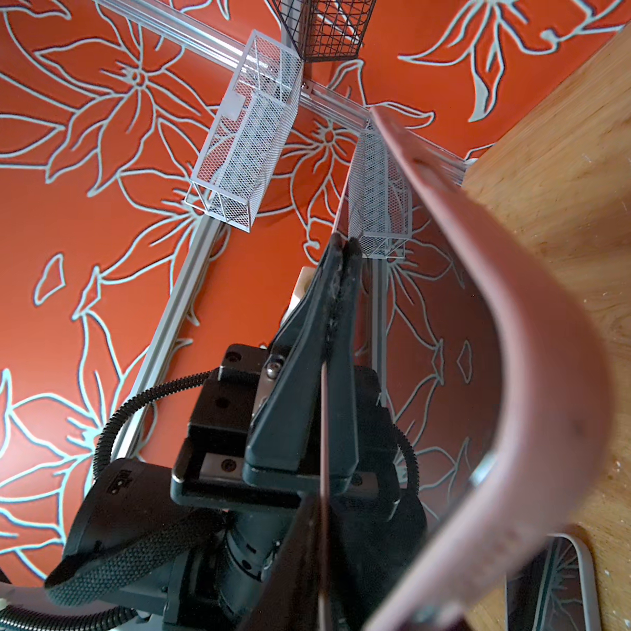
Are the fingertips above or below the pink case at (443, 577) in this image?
above
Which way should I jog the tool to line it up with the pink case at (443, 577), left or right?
right
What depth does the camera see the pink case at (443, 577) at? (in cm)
about 3.8 cm
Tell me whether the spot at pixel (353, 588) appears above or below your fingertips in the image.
below
